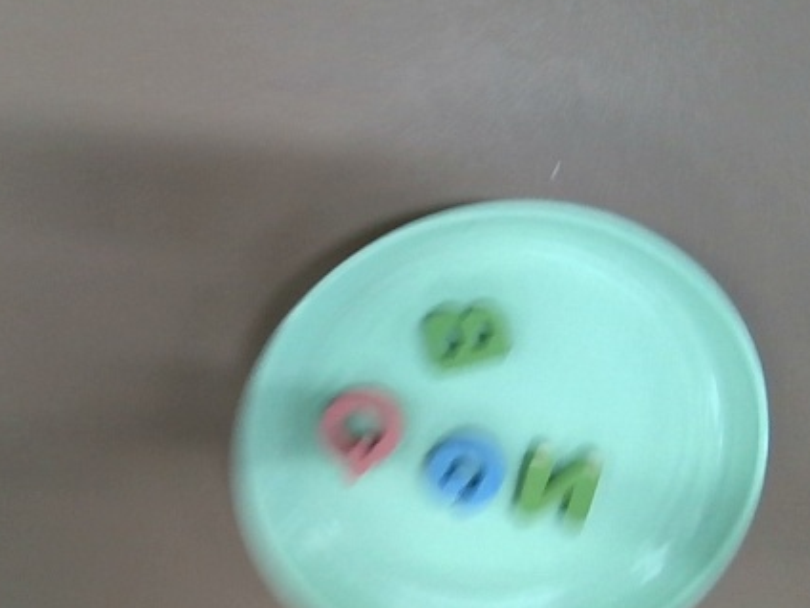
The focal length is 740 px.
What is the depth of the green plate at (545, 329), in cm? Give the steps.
True size ≈ 19.8 cm
Edges: (234, 479), (764, 408)
Apparent size = sqrt((764 - 234)^2 + (479 - 408)^2) = 535 px
Distance = focal length * true size / apparent size = 740 * 19.8 / 535 = 27.4 cm
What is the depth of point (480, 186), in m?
0.27
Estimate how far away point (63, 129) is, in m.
0.27
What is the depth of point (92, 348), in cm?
29.6
